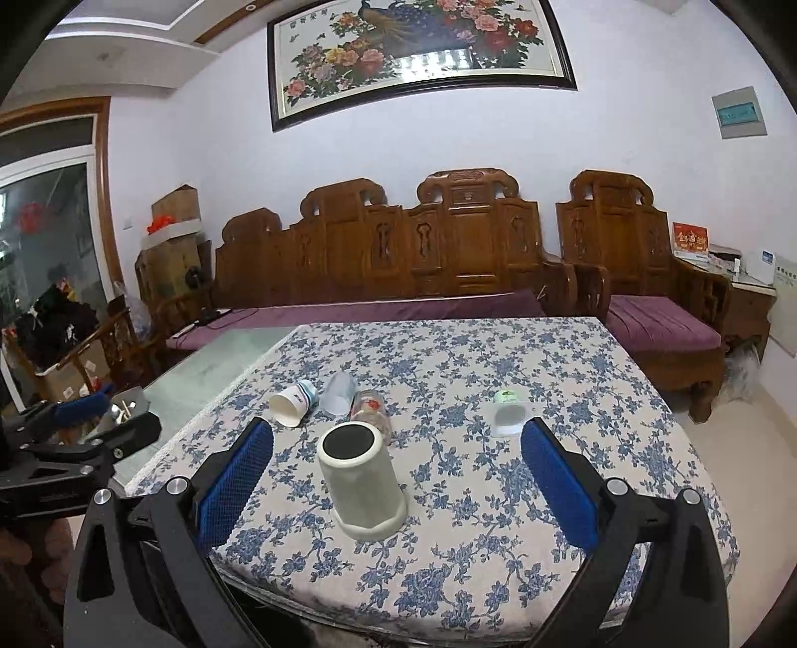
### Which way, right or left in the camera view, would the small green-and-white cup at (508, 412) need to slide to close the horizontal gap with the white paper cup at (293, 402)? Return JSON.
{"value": "left"}

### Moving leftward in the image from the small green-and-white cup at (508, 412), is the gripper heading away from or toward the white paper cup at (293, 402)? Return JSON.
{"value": "toward"}

